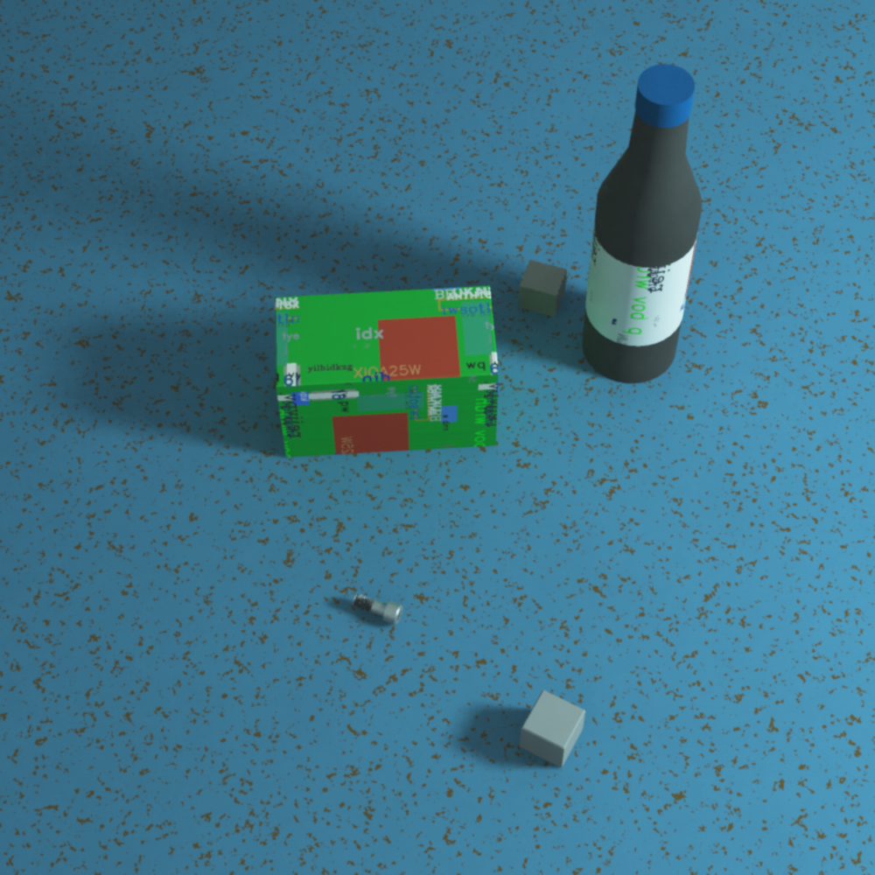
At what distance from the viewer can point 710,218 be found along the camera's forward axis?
3.852ft

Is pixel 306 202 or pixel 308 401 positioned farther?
pixel 306 202

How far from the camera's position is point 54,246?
116.4cm

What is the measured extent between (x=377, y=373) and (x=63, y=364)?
226 millimetres

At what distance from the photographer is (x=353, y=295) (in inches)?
41.06

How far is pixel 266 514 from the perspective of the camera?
3.442ft

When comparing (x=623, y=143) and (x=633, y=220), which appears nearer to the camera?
(x=633, y=220)

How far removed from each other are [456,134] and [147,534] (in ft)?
1.214

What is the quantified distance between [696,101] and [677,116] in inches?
12.62

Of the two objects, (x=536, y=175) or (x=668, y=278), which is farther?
(x=536, y=175)

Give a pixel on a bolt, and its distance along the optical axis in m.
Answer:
(380, 608), 1.003 m

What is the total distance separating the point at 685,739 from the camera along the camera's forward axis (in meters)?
0.968

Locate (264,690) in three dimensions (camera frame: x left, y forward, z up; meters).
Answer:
(0.097, 0.985, -0.142)

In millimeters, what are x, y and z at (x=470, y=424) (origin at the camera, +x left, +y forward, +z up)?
(-20, 1053, 8)

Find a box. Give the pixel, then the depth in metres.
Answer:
[386,371], 1.012 metres

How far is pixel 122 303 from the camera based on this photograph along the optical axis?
44.79 inches

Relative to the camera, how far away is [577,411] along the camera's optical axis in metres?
1.089

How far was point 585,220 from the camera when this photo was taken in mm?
1173

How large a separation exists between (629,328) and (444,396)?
122 mm
